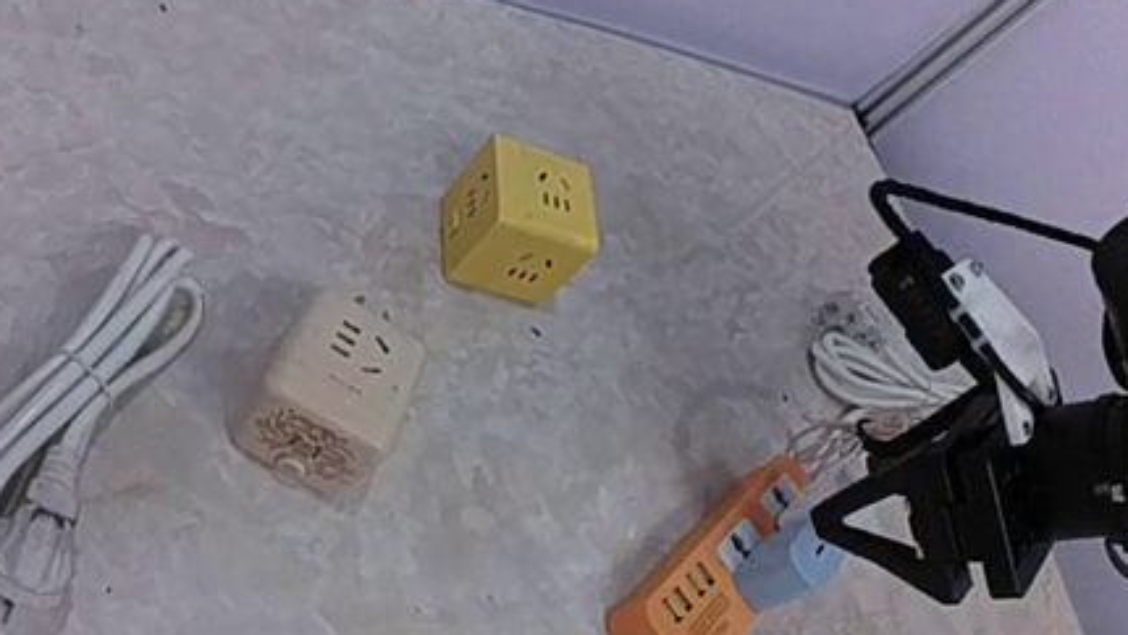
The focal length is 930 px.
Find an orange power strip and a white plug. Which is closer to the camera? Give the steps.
Orange power strip: pixel (683, 620), depth ≈ 41.9 cm
White plug: pixel (321, 415), depth ≈ 33.1 cm
Depths: 33.1 < 41.9
Closer to the camera: white plug
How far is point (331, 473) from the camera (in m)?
0.36
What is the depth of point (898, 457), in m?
0.37
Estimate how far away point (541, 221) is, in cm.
45.0
